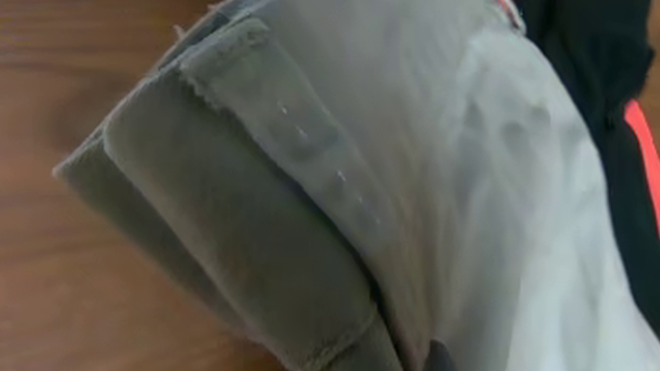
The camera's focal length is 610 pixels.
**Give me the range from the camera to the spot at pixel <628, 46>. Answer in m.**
approx. 0.436 m

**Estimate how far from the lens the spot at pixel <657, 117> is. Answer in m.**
approx. 0.488 m

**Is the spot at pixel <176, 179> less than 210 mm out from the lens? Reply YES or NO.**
YES

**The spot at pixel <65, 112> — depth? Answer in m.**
approx. 0.348 m

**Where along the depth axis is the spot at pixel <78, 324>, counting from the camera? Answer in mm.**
approx. 318 mm

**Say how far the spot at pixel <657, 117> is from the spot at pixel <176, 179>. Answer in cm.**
approx. 50.3 cm

